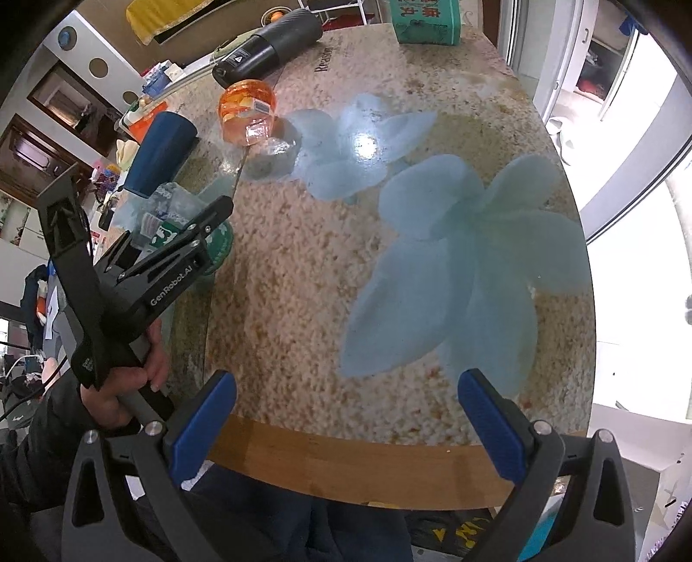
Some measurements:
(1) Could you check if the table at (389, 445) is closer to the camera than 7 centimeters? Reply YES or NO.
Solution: NO
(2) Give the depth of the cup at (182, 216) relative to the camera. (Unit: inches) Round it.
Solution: Around 6 inches
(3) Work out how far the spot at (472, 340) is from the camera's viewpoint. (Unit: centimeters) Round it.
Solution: Around 17 centimeters
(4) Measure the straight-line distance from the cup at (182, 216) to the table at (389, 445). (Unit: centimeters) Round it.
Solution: Around 22 centimeters
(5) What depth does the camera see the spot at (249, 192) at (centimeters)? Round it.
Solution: Around 24 centimeters
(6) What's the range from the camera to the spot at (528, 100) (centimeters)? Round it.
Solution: Around 19 centimeters
